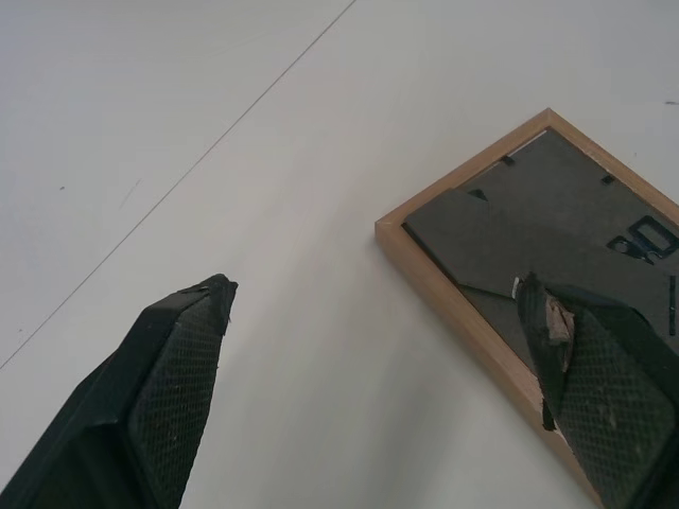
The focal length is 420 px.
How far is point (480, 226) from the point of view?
18.4cm

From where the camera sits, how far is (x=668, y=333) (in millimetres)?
158

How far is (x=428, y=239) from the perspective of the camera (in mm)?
184

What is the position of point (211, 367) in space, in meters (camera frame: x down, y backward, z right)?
(0.024, -0.089, -0.027)

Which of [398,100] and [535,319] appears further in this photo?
[398,100]

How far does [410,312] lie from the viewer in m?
0.193

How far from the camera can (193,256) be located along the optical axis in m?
0.222

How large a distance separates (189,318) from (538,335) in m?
0.072

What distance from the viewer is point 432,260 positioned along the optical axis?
18.3 centimetres

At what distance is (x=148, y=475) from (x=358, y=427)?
12.5 cm

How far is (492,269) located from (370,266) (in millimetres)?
57

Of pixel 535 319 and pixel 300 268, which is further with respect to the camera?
pixel 300 268

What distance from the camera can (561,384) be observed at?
81 mm

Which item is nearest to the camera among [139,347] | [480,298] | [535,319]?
[139,347]

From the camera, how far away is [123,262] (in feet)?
0.736

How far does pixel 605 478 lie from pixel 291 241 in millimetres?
170

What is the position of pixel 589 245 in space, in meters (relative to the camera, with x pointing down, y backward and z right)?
(-0.005, -0.176, 0.106)

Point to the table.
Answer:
(265, 159)
